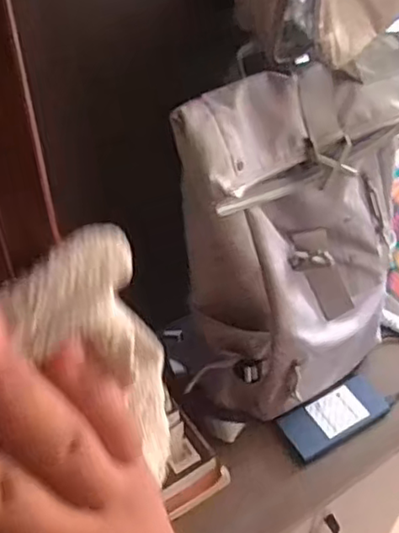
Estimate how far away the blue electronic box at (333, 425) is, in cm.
88.6
